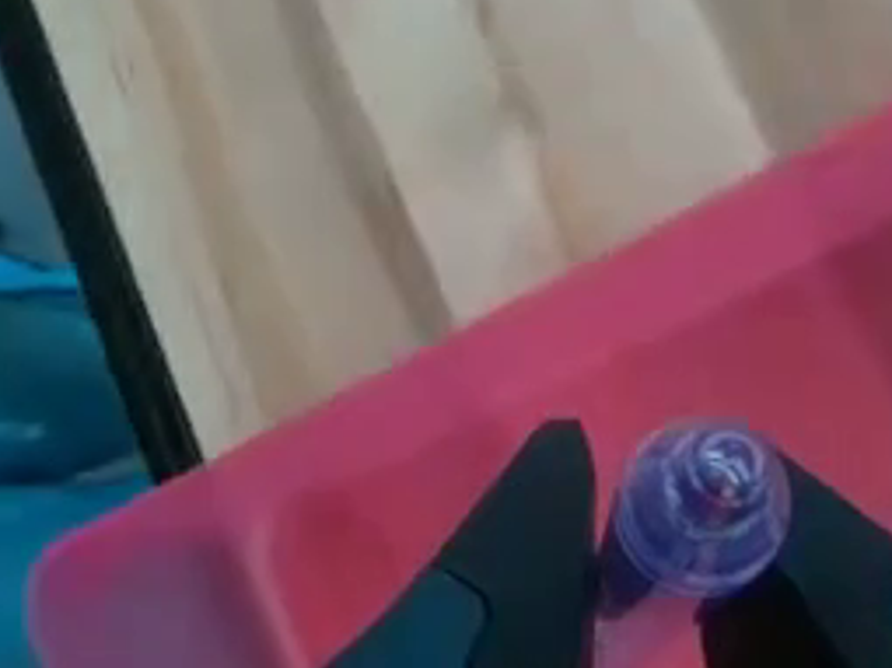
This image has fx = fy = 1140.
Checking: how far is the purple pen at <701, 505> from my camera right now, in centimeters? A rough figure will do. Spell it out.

eight centimetres

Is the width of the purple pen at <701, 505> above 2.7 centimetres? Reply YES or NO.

NO

